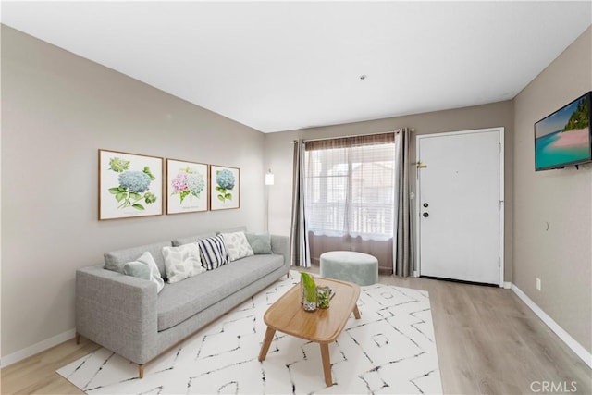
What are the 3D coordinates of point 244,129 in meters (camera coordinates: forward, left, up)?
(4.25, 0.89, 1.17)

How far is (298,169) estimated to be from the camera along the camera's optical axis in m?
4.38

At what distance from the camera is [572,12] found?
1.65m

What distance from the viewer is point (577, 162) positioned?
180 cm

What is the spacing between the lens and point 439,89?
2.82 metres

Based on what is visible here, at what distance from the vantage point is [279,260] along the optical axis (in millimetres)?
3348

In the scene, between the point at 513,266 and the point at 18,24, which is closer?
the point at 18,24

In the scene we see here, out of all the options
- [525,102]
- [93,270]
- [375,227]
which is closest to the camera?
[93,270]

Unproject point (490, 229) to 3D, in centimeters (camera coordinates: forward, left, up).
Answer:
(328, -261, -43)

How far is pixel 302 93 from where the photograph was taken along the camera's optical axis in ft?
9.70

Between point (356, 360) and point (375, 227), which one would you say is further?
point (375, 227)

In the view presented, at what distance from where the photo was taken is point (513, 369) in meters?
1.75

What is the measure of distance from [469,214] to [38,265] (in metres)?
4.67

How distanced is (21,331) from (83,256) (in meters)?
0.62

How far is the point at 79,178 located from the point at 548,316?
14.8 ft

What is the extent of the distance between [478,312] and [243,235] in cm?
289

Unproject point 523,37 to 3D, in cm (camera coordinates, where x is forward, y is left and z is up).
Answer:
(191, -177, 125)

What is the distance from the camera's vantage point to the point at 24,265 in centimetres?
188

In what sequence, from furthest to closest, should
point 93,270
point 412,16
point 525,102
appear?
point 525,102
point 93,270
point 412,16

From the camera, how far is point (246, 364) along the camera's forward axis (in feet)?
5.99

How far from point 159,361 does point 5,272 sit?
1.29 m

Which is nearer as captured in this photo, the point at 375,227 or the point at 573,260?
the point at 573,260

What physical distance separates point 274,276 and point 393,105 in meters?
2.80
